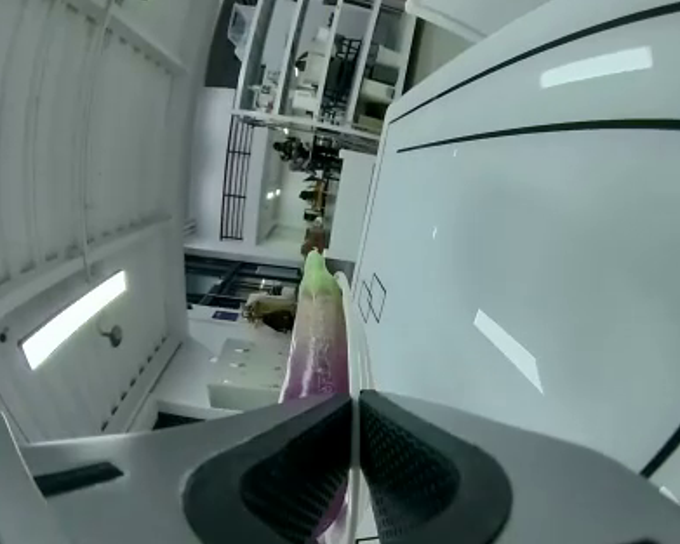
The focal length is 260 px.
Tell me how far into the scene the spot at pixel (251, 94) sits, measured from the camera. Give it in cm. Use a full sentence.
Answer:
The camera is separated from the spot at pixel (251, 94) by 220.4 centimetres.
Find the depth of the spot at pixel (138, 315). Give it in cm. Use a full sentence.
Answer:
The distance between the lens and the spot at pixel (138, 315) is 259.1 centimetres.
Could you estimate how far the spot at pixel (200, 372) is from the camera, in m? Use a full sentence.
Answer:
The spot at pixel (200, 372) sits 3.090 metres from the camera.
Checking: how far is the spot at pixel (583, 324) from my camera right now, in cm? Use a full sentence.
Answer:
The depth of the spot at pixel (583, 324) is 10.9 centimetres.
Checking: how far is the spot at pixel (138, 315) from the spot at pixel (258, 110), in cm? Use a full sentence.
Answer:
distance from the spot at pixel (138, 315) to the spot at pixel (258, 110) is roughly 253.2 centimetres
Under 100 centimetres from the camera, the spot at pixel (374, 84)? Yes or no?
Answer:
no
